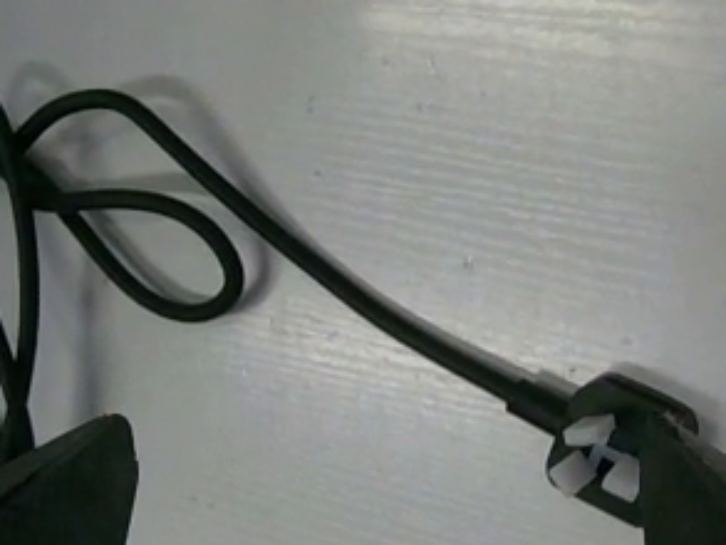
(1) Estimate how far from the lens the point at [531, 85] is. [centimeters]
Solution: About 28 centimeters
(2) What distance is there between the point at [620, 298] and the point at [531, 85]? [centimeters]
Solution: About 7 centimeters
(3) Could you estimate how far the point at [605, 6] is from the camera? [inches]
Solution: About 11 inches
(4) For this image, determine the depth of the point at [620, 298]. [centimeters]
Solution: About 27 centimeters
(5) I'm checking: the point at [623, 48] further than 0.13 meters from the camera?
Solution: Yes
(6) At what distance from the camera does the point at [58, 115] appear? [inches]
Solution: About 14 inches
